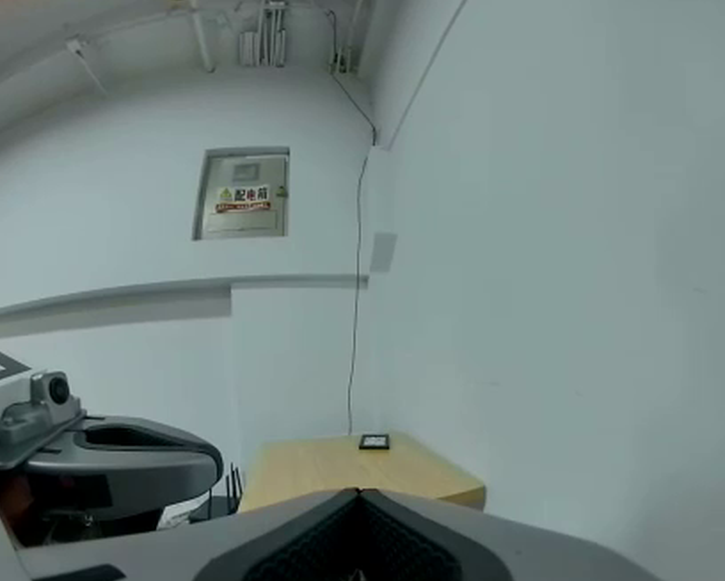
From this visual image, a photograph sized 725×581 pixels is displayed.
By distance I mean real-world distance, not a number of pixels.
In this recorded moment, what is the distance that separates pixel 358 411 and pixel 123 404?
135.2cm

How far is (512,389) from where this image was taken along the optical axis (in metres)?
0.532

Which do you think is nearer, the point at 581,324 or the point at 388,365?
the point at 581,324

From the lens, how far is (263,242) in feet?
4.305

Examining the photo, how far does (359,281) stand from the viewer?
1.384m

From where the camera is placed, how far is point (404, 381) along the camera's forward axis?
3.418 feet

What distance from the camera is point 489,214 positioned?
650 mm

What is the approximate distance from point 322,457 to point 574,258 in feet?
3.095

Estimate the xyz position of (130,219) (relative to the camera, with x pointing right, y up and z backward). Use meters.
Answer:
(-1.248, 0.445, -1.220)

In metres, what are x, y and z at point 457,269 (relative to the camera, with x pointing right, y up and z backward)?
(0.279, 0.068, -0.776)

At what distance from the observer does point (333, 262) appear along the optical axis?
1345 millimetres

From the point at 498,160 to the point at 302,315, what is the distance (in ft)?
3.376

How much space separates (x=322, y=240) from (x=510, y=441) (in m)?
1.175

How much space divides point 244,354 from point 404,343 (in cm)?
77.0

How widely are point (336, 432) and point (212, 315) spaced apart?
2.939ft

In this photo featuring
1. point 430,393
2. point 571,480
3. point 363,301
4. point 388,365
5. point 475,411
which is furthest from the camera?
point 363,301

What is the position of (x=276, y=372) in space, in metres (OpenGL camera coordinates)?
(-0.424, -0.388, -1.227)

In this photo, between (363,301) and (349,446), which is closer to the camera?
(349,446)

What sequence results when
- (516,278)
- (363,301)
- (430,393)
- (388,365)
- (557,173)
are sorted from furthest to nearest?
(363,301)
(388,365)
(430,393)
(516,278)
(557,173)

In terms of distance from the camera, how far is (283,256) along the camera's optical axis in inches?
51.65

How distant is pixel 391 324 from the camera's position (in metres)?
1.189

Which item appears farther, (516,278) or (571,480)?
(516,278)

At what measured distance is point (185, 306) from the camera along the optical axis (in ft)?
4.249
